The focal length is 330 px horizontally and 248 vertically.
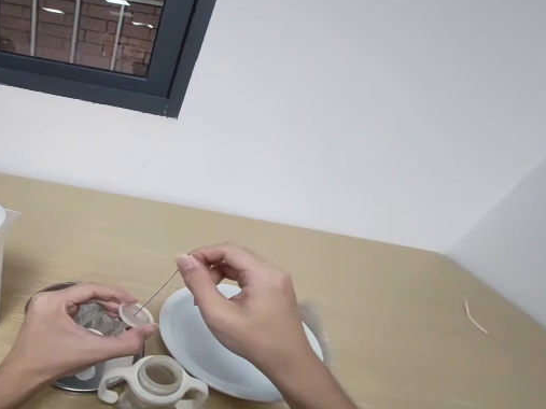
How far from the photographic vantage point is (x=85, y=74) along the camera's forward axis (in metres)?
0.664

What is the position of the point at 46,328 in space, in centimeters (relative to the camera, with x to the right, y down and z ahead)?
(-17.1, 13.1, 22.0)

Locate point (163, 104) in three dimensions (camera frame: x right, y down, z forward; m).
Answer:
(-0.242, -0.303, 0.735)

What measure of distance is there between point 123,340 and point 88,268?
331mm

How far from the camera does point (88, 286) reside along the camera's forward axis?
0.256m

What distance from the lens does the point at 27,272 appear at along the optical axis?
44.1cm

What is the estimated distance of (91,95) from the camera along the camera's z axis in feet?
2.233

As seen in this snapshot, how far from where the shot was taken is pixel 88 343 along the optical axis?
8.99 inches

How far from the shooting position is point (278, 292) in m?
0.242

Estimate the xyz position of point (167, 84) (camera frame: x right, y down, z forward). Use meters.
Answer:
(-0.233, -0.364, 0.739)

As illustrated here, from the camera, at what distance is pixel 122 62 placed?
1.503 m

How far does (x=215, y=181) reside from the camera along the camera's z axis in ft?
3.483

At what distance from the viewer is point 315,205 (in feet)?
3.865
